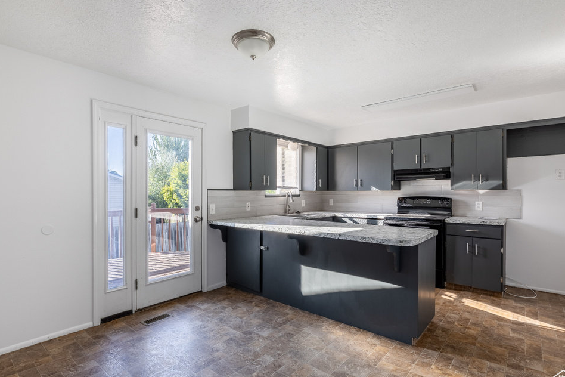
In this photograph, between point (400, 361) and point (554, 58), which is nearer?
point (400, 361)

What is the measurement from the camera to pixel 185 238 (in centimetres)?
354

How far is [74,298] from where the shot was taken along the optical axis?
2.66 meters

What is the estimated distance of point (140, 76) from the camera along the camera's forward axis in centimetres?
290

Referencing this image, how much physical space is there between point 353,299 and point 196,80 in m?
2.57

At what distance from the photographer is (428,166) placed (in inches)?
174

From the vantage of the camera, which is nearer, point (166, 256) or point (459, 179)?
point (166, 256)

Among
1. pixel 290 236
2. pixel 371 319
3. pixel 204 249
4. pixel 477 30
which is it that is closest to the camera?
pixel 477 30

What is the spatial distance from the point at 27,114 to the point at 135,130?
2.86 feet

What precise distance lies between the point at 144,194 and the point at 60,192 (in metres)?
0.74

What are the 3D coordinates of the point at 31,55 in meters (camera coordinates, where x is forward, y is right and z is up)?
(2.43, -2.05, 1.08)

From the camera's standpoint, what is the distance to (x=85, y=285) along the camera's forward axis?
273 centimetres

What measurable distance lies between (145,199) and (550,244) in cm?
479

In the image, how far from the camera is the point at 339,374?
80.7 inches

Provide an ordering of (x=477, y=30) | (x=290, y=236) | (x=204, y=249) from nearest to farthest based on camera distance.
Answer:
1. (x=477, y=30)
2. (x=290, y=236)
3. (x=204, y=249)

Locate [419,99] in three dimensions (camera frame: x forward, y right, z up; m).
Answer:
(3.68, 1.64, 1.06)

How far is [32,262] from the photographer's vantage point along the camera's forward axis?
2.43 metres

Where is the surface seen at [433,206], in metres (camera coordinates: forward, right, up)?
(4.47, 2.19, -0.27)

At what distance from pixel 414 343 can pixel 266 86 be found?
275 cm

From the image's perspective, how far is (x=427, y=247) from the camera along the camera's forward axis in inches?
103

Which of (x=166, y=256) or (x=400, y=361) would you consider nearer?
(x=400, y=361)

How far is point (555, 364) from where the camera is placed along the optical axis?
2192 mm

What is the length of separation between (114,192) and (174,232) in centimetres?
79
